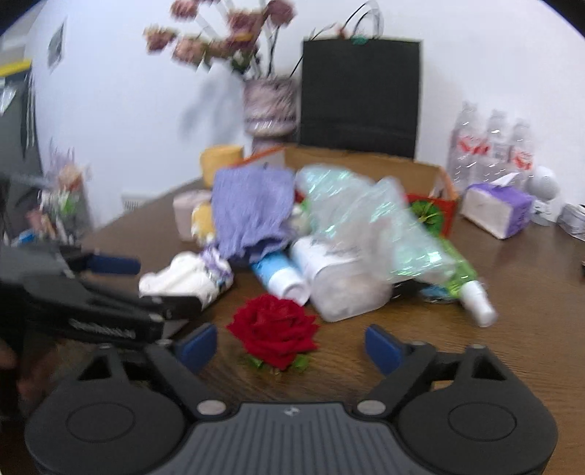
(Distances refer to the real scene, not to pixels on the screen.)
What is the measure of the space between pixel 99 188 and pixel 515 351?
164.3 centimetres

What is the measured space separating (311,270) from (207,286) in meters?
0.09

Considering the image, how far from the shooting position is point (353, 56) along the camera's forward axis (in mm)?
402

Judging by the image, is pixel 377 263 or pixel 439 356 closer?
pixel 439 356

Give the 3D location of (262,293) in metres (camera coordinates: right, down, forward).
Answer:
(-0.027, 0.027, 0.239)

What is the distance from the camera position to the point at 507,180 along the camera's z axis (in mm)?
311

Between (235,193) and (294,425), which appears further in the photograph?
(235,193)

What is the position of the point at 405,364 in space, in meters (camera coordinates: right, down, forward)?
(0.035, 0.032, 0.076)

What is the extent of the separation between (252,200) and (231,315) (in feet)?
0.38

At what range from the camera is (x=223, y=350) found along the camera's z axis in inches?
7.28

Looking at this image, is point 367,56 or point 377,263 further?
point 367,56

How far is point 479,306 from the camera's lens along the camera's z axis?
185 mm

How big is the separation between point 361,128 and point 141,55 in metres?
0.90

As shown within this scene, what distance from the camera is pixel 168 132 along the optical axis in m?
0.81

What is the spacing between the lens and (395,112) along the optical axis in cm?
42.8

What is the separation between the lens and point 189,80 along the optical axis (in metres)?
0.68

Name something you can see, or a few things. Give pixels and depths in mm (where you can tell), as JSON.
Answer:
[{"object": "red rose", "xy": [274, 329], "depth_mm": 164}, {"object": "blue-and-white tube", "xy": [281, 277], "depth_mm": 211}, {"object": "iridescent film", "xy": [365, 219]}]

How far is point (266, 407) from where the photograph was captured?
0.06 metres
